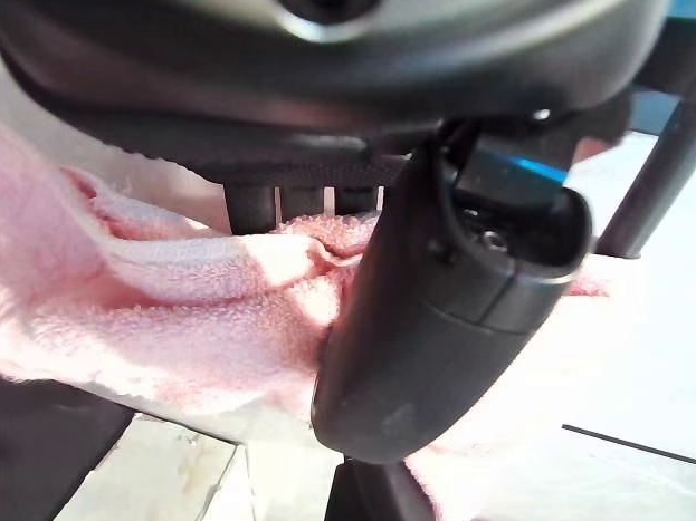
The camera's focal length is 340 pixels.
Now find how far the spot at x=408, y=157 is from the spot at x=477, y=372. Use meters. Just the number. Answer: 0.045
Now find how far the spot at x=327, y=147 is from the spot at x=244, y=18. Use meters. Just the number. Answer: 0.024
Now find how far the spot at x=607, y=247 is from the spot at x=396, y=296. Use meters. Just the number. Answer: 0.077
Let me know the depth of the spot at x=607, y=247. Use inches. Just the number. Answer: 3.9
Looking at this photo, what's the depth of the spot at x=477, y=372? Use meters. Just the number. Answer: 0.067
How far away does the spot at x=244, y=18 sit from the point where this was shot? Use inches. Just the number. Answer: 1.5
